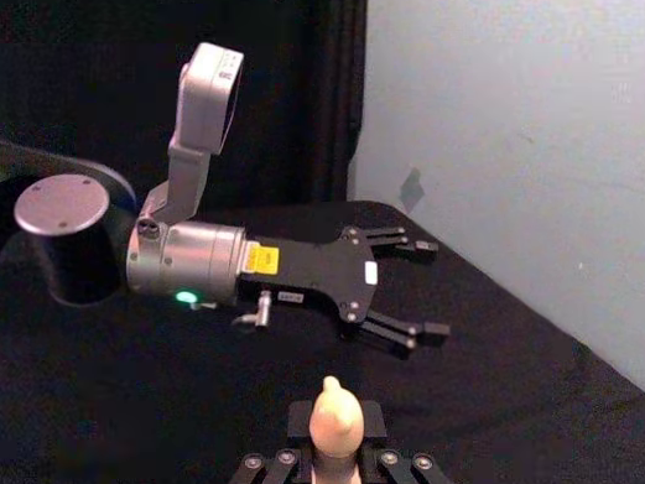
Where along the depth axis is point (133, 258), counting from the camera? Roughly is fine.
That's 13 inches.
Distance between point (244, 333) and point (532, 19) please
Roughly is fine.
That's roughly 18 inches.
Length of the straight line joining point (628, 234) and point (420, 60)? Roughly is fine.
My estimate is 16 inches.
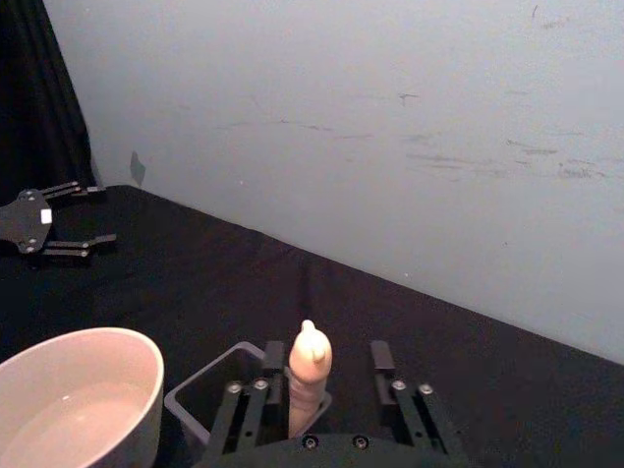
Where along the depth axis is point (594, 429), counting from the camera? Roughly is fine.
That's 11 inches.
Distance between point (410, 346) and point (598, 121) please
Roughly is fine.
That's roughly 10 inches.
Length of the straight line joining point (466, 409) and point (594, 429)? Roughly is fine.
My estimate is 4 inches.
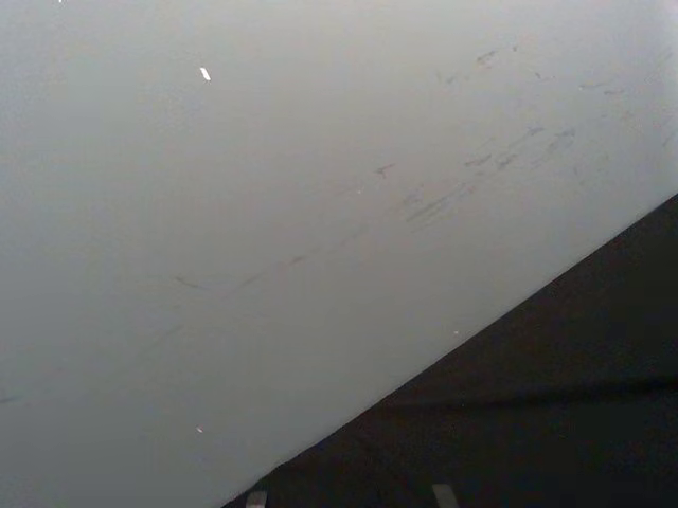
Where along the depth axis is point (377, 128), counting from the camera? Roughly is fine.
That's 15 inches.
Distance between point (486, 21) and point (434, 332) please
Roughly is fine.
That's roughly 13 inches.
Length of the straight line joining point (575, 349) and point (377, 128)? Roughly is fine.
My estimate is 10 inches.
